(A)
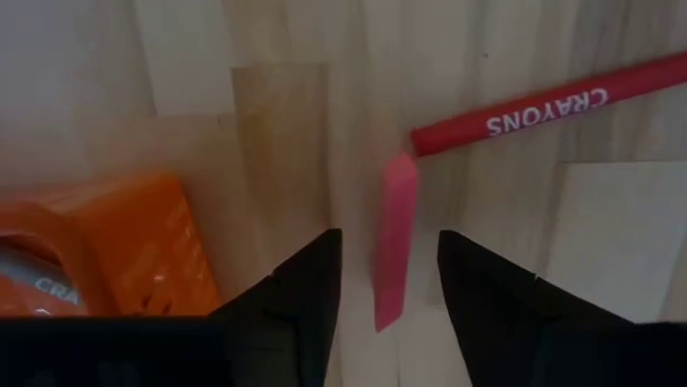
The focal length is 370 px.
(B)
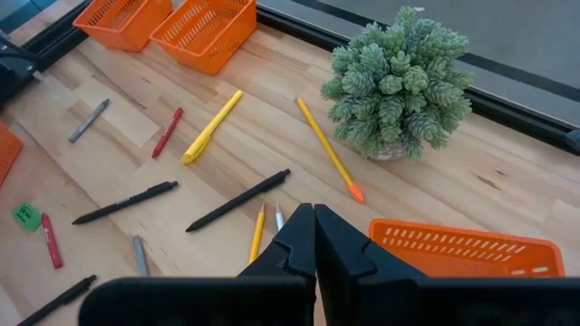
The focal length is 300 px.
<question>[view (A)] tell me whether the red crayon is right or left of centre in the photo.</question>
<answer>Right</answer>
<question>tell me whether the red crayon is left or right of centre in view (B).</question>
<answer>Left</answer>
